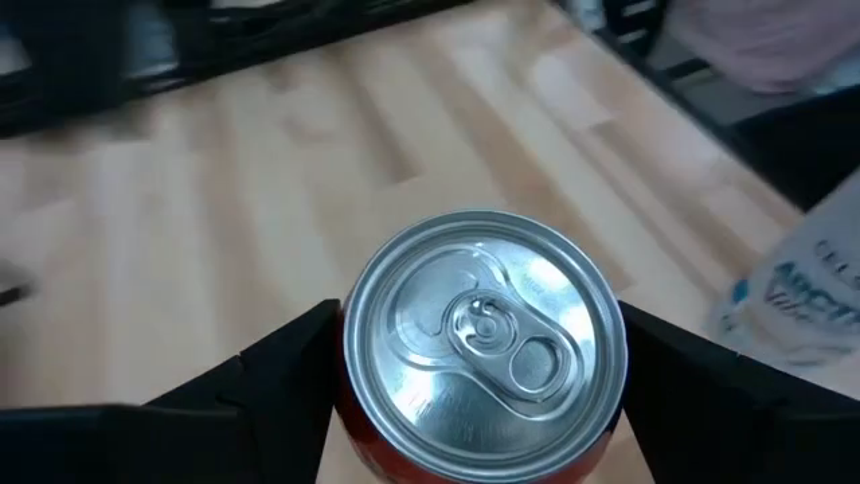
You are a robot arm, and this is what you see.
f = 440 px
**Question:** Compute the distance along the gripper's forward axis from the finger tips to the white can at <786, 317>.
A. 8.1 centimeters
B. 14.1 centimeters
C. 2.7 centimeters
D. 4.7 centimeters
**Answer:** A

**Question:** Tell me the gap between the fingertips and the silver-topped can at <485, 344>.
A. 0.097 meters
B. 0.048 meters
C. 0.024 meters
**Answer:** C

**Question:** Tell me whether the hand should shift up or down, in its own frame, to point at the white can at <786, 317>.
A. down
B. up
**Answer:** A

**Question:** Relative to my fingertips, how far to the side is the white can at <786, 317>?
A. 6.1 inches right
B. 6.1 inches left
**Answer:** A

